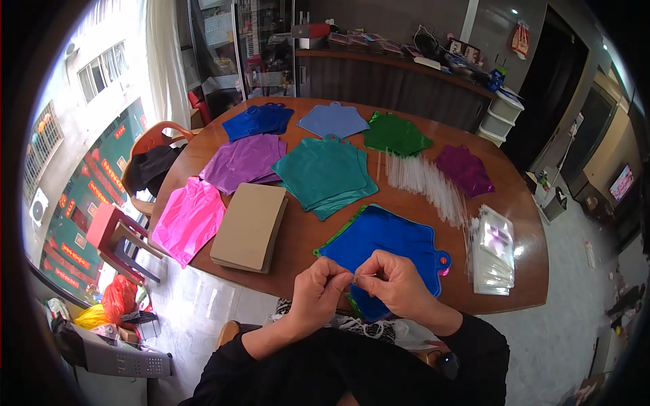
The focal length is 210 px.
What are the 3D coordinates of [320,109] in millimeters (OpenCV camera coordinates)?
(-77, -363, 715)

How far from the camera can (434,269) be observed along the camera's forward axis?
15.27 inches

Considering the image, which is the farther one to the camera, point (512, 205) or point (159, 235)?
point (512, 205)

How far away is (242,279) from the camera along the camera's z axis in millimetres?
355

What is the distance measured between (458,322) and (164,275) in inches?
65.36

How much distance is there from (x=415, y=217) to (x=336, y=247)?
0.197m

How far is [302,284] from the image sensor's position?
24.0cm

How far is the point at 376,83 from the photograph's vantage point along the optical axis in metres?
1.209

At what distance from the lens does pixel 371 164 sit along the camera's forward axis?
55.7 cm

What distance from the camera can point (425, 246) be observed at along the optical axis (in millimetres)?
418

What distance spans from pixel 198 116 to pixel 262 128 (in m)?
1.344

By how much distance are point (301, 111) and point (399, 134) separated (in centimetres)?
36.4

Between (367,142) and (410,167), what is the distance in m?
0.156

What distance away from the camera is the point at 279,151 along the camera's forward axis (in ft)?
1.833

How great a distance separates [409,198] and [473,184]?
0.252 meters

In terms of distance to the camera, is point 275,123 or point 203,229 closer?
point 203,229

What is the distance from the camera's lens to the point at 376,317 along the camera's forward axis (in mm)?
331

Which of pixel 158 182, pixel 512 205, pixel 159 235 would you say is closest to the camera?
pixel 159 235

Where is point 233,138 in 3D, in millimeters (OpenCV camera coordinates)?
(-352, -223, 591)

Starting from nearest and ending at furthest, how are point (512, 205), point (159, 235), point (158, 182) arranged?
1. point (159, 235)
2. point (512, 205)
3. point (158, 182)

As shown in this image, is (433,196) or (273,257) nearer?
(273,257)

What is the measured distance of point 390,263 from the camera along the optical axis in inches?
9.98

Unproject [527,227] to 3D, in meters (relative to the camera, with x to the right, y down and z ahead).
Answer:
(0.646, 0.073, 0.498)
